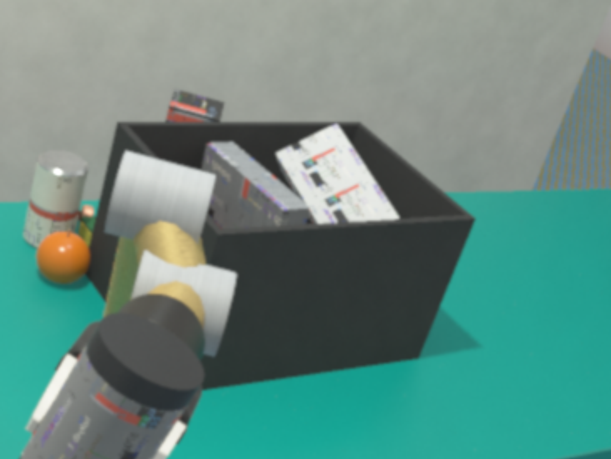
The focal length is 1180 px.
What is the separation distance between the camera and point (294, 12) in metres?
2.136

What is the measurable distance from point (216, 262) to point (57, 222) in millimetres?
338

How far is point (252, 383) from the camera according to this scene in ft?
4.664

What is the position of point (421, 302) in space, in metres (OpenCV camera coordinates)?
(0.148, 0.094, 1.515)

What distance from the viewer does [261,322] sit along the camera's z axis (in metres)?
1.371

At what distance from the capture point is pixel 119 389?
60.0 centimetres

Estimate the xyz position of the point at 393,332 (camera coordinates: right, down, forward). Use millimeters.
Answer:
(113, 133, 1518)

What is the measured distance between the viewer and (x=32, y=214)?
1527mm

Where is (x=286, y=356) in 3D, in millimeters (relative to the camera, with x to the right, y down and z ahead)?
(-23, 154, 1428)

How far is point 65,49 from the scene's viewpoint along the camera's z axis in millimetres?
1935

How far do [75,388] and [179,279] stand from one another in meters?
0.256

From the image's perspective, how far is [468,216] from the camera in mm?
1481

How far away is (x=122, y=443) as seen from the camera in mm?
611

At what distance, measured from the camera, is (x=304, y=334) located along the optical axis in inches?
56.08

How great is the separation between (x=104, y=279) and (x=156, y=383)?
35.43 inches

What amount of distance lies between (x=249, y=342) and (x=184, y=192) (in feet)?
1.716
